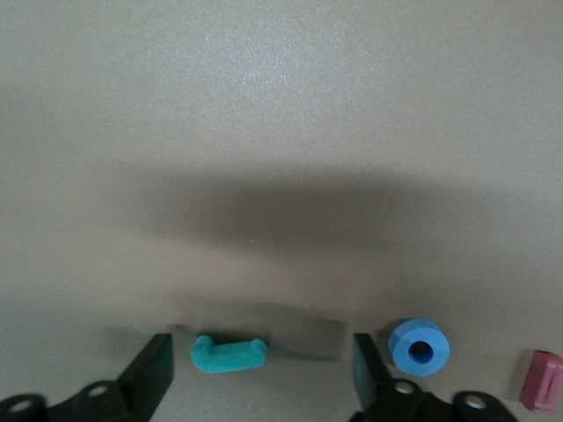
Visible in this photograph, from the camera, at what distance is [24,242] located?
0.148 meters

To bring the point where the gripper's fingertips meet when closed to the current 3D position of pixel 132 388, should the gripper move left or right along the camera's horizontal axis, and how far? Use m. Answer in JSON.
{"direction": "left", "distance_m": 0.041}

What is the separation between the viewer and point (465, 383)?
6.34 inches

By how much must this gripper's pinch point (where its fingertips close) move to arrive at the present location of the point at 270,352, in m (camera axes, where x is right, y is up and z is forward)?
(0.004, -0.002, -0.005)

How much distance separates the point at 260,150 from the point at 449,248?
9.0 cm

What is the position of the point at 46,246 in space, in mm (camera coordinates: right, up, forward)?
(-105, -14, 148)

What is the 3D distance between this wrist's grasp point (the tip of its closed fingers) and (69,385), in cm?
9.7

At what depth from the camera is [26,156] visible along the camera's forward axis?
0.139 meters

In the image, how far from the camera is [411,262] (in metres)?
0.147

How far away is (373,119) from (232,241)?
76 millimetres

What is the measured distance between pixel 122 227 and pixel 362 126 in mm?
109

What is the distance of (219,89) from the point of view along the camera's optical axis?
132 mm

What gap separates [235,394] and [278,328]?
4.2cm

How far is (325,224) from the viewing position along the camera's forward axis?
0.144 meters

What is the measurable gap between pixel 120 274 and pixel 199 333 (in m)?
0.045

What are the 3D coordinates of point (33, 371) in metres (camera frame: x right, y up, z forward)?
(-0.121, -0.076, 0.163)

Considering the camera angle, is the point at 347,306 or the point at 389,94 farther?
the point at 347,306

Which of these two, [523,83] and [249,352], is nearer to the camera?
[523,83]

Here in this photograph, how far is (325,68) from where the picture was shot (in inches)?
5.09

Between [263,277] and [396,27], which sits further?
[263,277]

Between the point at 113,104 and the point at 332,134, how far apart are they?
0.087m

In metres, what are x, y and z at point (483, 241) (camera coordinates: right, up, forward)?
(0.085, -0.011, 0.144)

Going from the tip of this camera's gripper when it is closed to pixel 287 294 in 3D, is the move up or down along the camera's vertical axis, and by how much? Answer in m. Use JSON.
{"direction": "up", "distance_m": 0.027}

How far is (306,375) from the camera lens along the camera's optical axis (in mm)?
162

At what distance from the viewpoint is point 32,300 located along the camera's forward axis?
15.5cm
